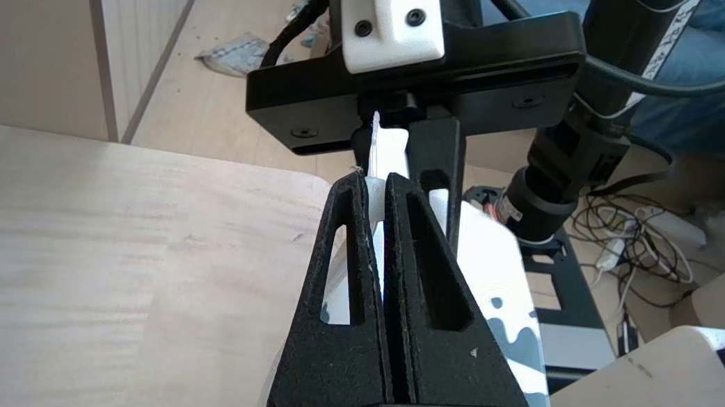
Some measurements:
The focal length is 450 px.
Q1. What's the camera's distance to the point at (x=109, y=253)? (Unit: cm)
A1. 27.9

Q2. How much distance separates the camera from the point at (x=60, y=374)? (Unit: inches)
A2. 8.9

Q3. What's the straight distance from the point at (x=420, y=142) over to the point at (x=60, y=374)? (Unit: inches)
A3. 8.8

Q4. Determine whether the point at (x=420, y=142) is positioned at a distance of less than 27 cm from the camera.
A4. Yes

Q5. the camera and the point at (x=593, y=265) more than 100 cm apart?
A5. Yes

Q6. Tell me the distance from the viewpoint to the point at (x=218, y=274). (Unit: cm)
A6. 29.3

